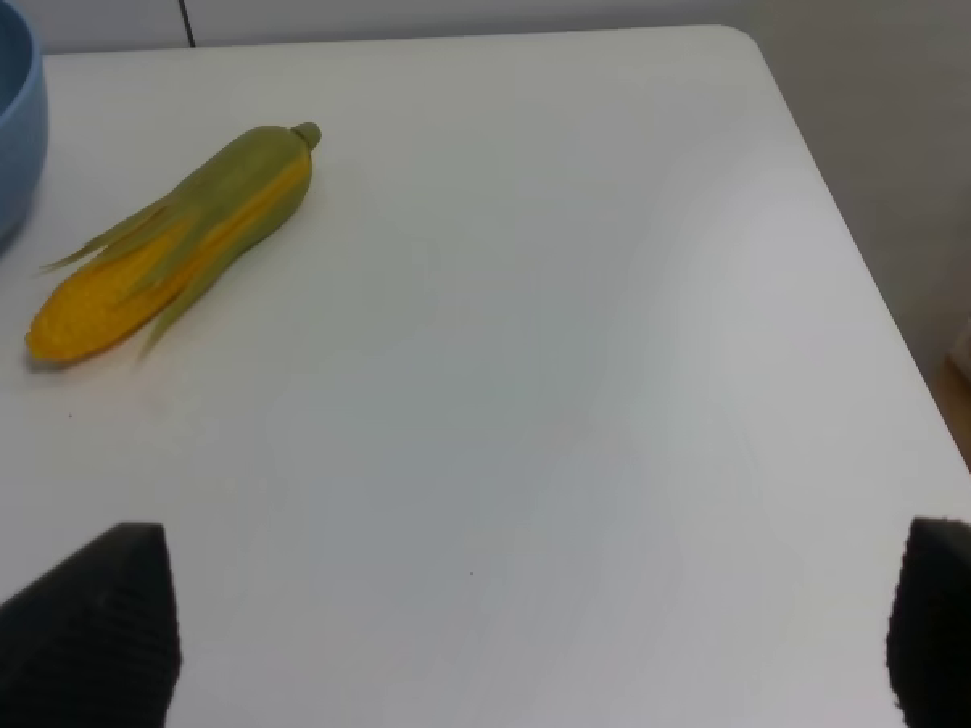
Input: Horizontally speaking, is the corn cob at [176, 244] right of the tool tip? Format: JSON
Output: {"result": false}
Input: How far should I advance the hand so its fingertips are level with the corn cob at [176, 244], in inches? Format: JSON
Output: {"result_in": 14.6}
